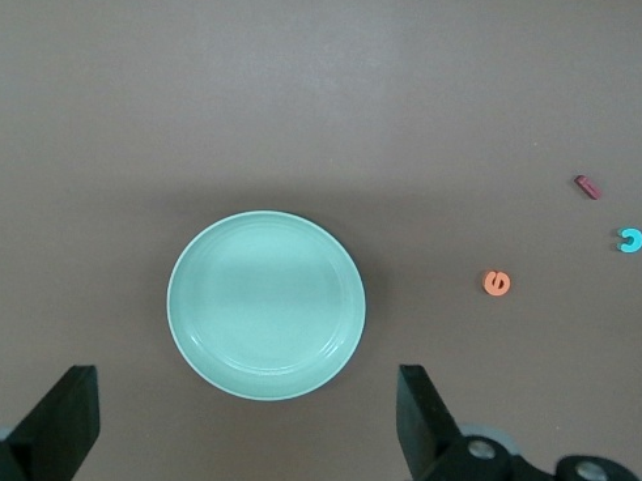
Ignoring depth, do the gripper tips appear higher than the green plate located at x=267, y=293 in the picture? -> No.
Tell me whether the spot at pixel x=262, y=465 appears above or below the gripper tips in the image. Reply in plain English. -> In the image, the spot at pixel x=262, y=465 is below the gripper tips.
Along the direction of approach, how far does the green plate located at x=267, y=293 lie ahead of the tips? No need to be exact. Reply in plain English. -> The axial distance from the jaws to the green plate is 14 inches.
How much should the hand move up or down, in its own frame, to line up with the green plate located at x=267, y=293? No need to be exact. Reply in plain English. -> The up/down offset of the green plate located at x=267, y=293 from the tool axis, in the tool frame, is 3 inches down.
